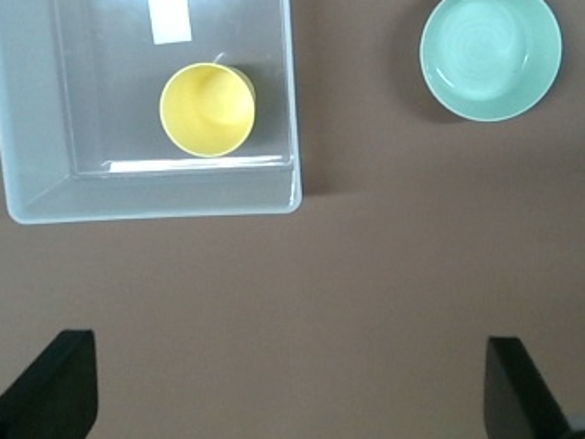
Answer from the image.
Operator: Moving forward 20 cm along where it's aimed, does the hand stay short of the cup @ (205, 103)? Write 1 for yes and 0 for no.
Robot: 1
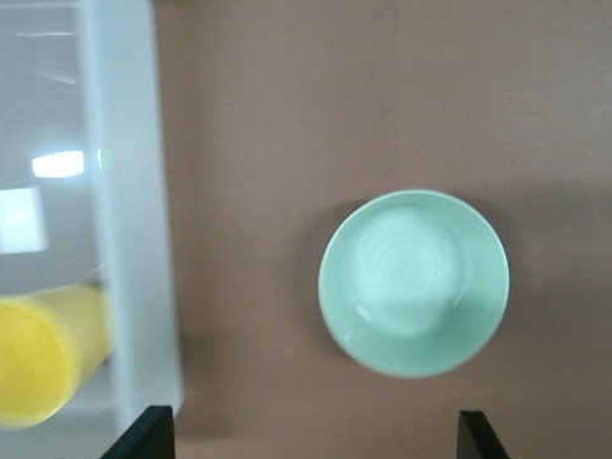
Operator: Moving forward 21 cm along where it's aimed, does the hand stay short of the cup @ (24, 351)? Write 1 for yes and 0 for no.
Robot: 0
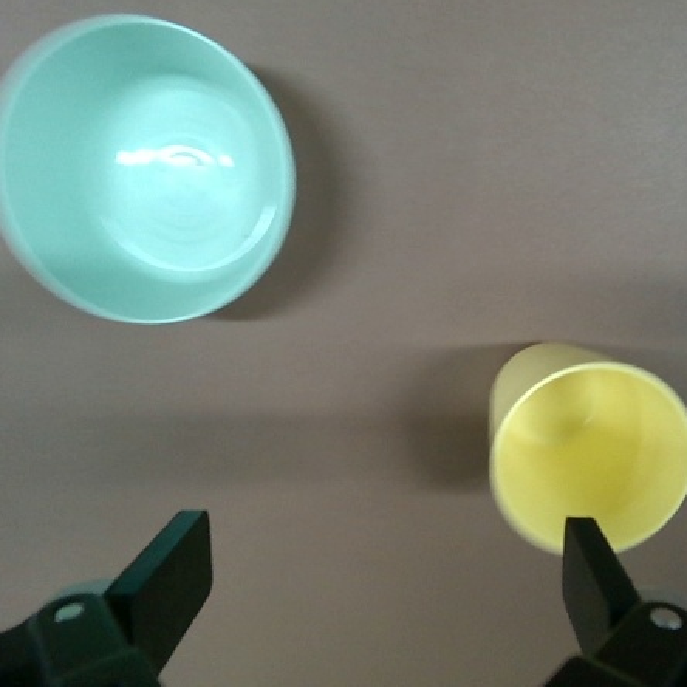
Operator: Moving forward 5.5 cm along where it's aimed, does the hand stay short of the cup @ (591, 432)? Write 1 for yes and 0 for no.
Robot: 1
